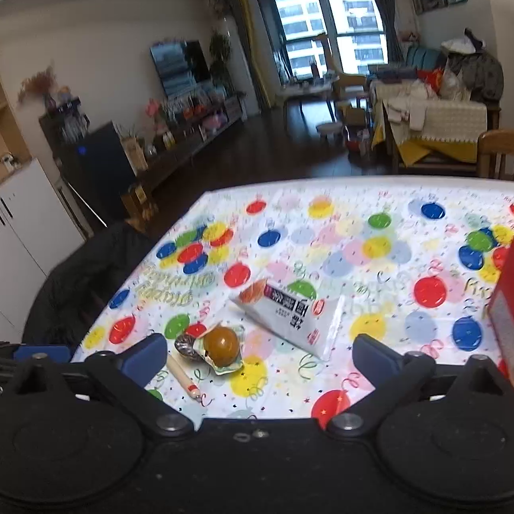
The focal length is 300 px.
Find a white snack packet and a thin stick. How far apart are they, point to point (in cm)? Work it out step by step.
White snack packet: at (291, 314), depth ≈ 31.3 cm
Thin stick: at (182, 376), depth ≈ 31.4 cm
Gap across the image ≈ 14.1 cm
Depth gap = 31.4 − 31.3 = 0.1 cm
Total distance = √(gap across the image² + depth gap²) = √(14.1² + 0.1²) = 14.1 cm
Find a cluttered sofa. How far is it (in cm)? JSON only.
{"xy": [435, 111], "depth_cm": 140.1}
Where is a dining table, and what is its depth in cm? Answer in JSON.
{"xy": [347, 186], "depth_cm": 53.8}
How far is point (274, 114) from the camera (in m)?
3.952
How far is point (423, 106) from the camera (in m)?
1.419
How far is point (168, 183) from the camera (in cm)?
279.8
